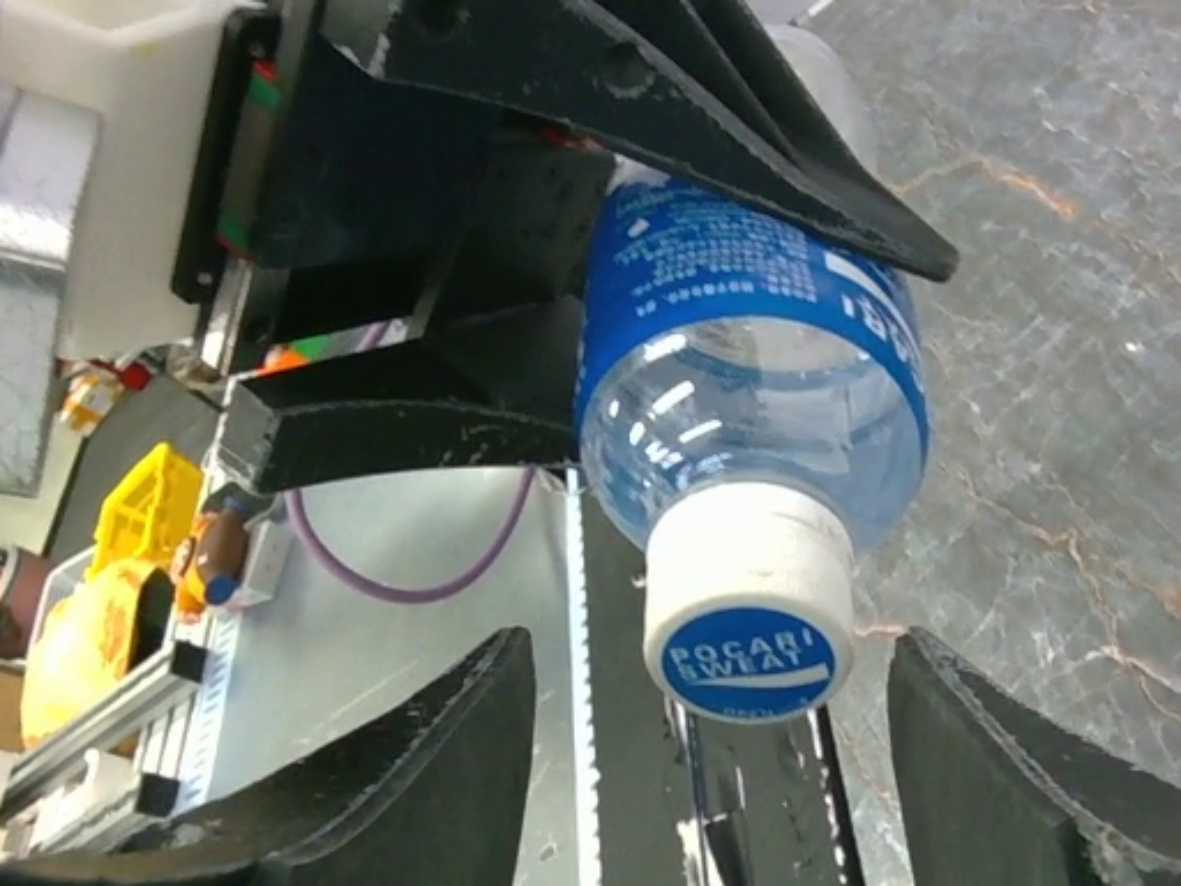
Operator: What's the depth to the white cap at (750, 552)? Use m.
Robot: 0.132 m
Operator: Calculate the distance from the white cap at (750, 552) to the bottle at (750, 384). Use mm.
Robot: 32 mm
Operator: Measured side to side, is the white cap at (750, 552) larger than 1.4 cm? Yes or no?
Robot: yes
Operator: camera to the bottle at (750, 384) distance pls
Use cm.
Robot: 15.2 cm
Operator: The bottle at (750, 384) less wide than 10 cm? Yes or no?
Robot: yes
